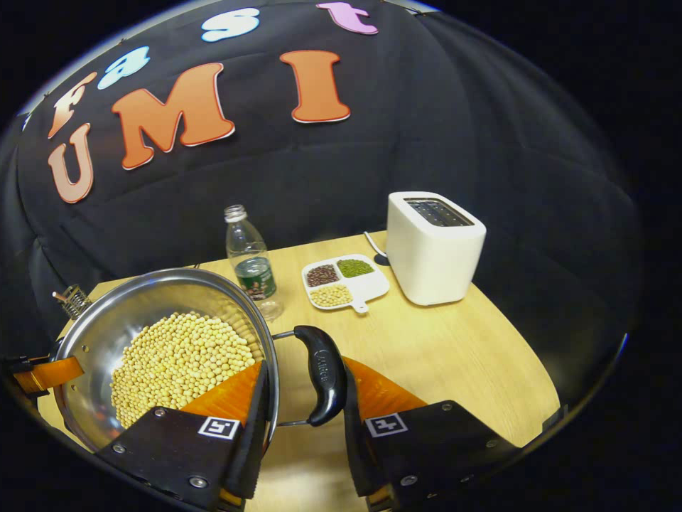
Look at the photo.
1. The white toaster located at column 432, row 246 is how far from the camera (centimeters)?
31.5
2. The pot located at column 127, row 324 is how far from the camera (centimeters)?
16.4
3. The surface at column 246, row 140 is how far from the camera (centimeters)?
49.5
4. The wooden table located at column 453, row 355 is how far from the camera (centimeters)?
29.1
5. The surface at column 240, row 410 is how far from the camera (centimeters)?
6.8
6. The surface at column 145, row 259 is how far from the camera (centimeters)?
56.6
